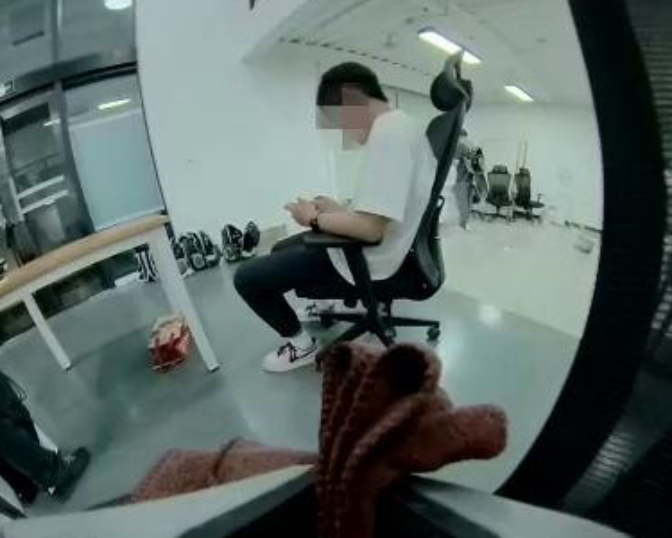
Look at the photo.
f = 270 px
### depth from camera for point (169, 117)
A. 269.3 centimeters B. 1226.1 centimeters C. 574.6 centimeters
A. 269.3 centimeters

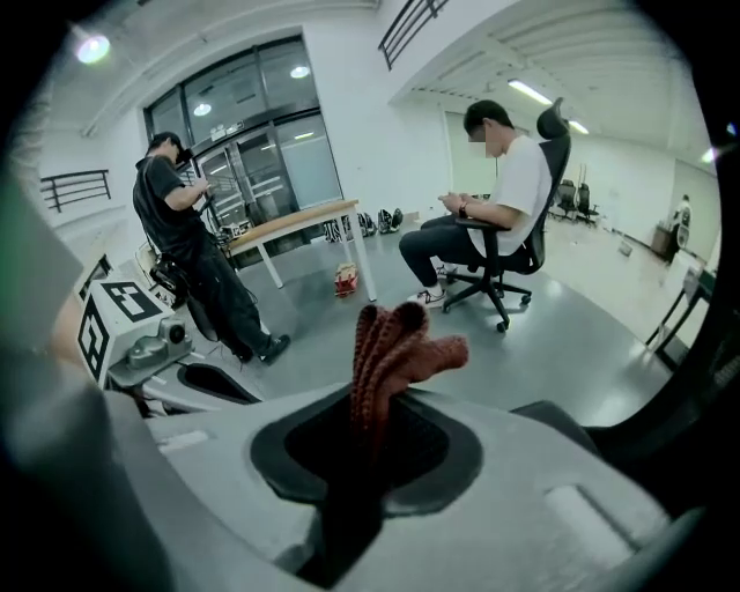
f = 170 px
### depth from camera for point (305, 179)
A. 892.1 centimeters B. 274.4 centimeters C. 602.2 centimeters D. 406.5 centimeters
B. 274.4 centimeters

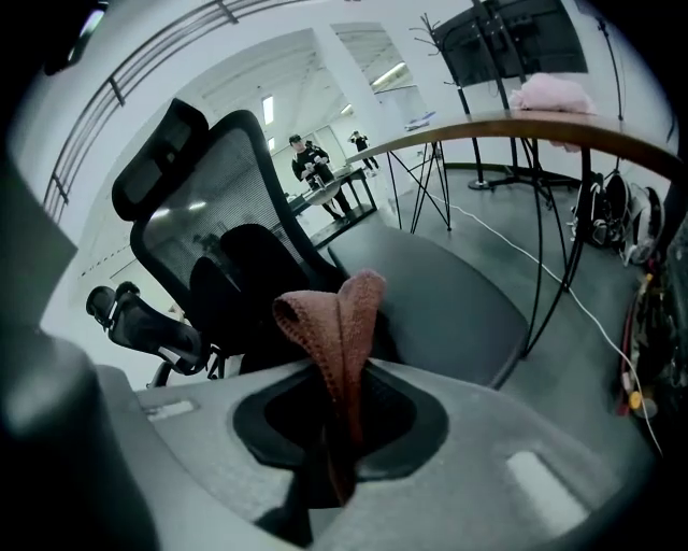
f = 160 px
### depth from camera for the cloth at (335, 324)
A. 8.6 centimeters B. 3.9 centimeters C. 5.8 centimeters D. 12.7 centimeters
A. 8.6 centimeters

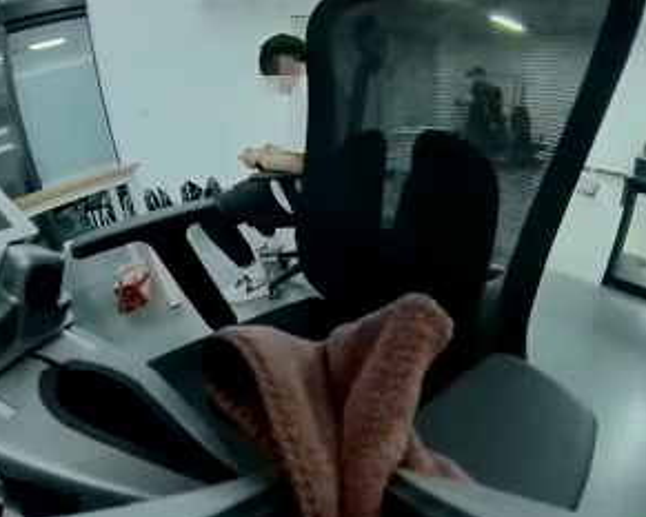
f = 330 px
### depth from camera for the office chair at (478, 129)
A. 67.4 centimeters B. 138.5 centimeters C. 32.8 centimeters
C. 32.8 centimeters

